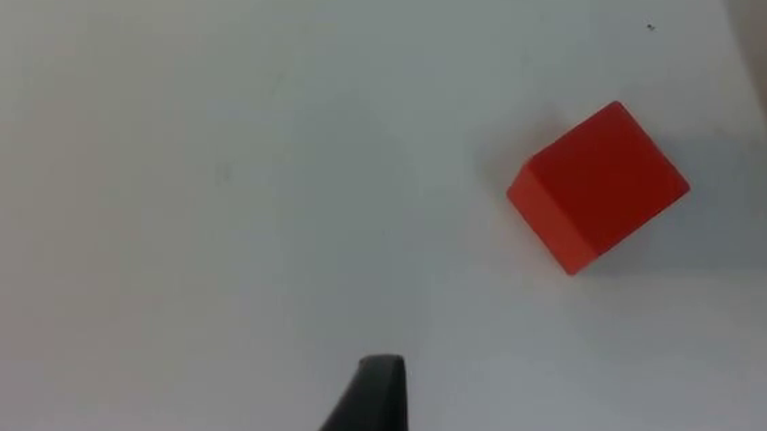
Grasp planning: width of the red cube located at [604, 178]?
Approximately 6.3 cm.
